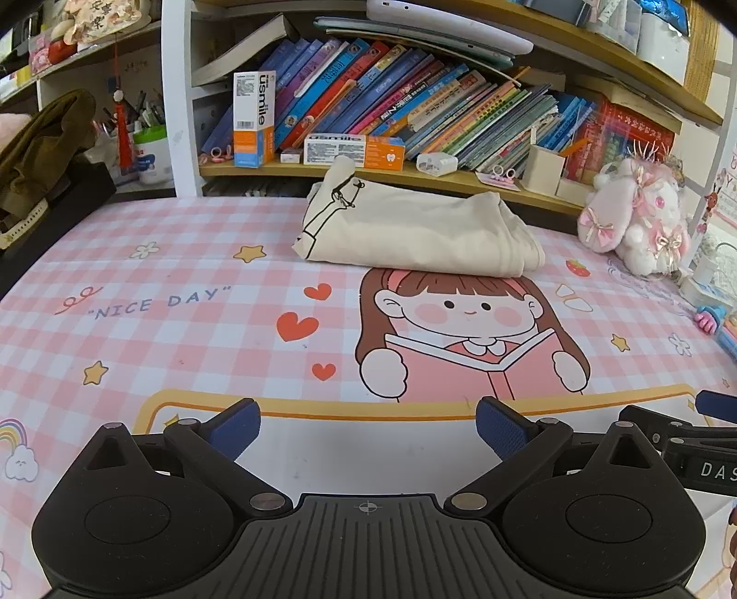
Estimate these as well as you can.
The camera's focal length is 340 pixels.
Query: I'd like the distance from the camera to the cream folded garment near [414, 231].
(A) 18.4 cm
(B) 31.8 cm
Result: B
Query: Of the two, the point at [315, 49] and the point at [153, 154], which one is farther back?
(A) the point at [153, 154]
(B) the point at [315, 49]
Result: A
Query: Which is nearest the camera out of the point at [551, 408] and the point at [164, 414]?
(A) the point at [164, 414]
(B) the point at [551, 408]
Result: A
